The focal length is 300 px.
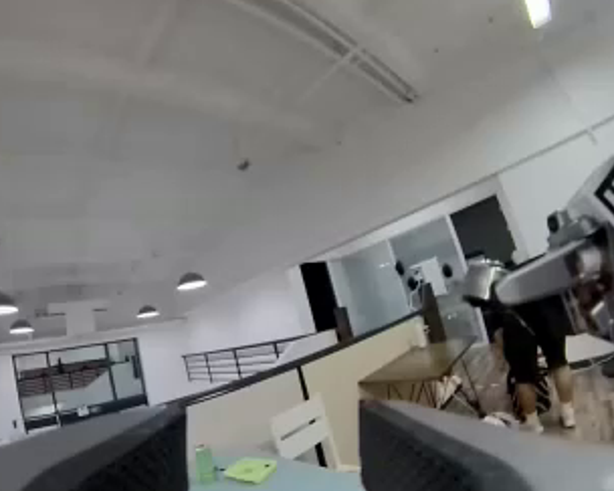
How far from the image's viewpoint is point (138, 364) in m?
5.895

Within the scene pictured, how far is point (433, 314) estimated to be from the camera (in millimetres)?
3437

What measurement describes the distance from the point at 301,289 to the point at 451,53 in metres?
4.341

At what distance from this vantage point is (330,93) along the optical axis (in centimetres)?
345.7

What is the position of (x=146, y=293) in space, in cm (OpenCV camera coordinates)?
(-373.5, 112.8, 642.2)

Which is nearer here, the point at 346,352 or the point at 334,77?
the point at 346,352

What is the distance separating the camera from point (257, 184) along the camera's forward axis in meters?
4.889

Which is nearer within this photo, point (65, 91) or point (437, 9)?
point (65, 91)

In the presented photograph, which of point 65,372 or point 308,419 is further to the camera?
point 65,372

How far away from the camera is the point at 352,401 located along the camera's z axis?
6.362 feet

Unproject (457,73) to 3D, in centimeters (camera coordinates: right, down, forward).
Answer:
(179.4, -199.8, 321.2)

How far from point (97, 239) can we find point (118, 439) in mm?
5684

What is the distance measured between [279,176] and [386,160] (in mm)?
1891

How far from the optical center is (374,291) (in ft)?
19.527

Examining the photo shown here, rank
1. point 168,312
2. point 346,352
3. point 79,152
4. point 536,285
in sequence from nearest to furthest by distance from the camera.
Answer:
1. point 536,285
2. point 346,352
3. point 79,152
4. point 168,312

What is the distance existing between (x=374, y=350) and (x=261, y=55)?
2810mm

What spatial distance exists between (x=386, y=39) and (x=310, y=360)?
2.897m

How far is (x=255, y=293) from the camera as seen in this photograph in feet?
19.522

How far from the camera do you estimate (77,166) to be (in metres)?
2.980

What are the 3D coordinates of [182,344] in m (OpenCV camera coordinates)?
(-2.768, 2.244, 6.256)

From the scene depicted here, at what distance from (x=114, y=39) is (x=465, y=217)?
17.314ft

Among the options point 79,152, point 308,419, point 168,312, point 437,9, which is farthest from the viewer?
point 168,312

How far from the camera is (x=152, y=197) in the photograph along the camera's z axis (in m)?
4.122
